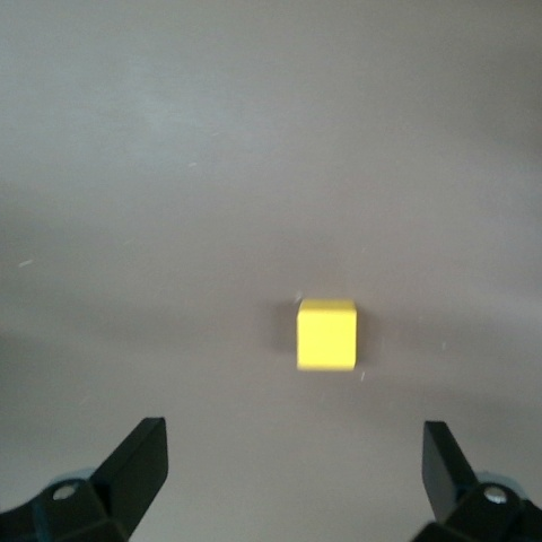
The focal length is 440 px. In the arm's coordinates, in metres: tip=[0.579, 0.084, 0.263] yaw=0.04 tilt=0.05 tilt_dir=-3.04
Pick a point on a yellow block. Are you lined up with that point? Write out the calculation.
Yellow block: pixel (326, 334)
Going straight down, the gripper lands at: (324, 314)
Error right in the picture ≈ 0.002 m
Error up in the picture ≈ -0.018 m
Picture right, in the arm's axes = (cos(yaw), sin(yaw)) = (cos(0.04), sin(0.04)) = (0.999, 0.040)
Picture up, in the arm's axes = (-sin(yaw), cos(yaw)) = (-0.040, 0.999)
Move = error right * picture right + error up * picture up = 0.002 * (0.999, 0.040) + (-0.018) * (-0.040, 0.999) = (0.003, -0.018) m
Goal = tip + move = (0.579, 0.084) + (0.003, -0.018) = (0.582, 0.066) m
Length of the move = sqrt(0.003^2 + (-0.018)^2) = 0.018 m
Lined up (within 0.02 m)? 0.018 < 0.02, so yes
